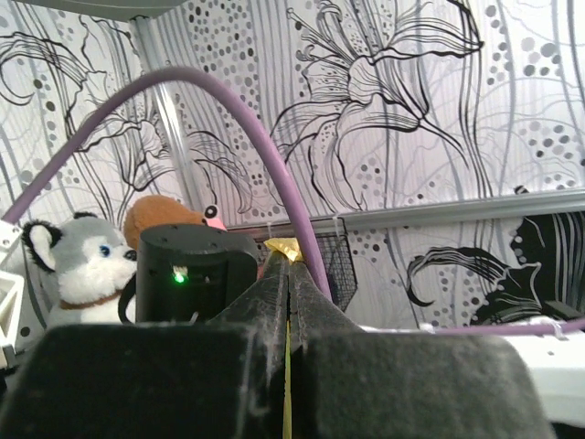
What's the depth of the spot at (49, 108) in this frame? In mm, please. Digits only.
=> 598
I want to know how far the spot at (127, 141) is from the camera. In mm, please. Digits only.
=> 734
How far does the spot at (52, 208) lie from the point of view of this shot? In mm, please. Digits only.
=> 590
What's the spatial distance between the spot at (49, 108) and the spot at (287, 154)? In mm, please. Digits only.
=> 429
